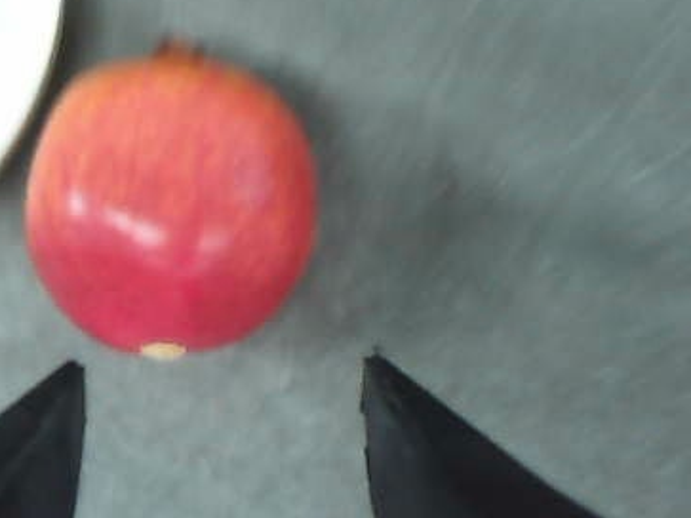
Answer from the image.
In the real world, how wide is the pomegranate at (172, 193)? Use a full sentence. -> The span of the pomegranate at (172, 193) from edge to edge is 7.3 cm.
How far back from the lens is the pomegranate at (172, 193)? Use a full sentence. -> Relative to the camera, the pomegranate at (172, 193) sits at a depth of 19.5 cm.
